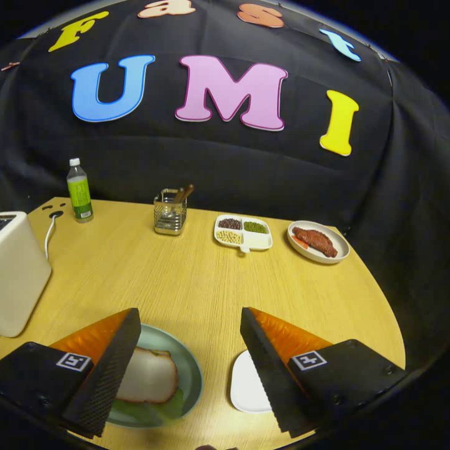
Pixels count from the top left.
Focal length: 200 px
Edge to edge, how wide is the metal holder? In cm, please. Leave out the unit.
8.6

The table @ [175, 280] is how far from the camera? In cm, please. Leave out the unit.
38.8

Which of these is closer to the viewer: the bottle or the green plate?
green plate

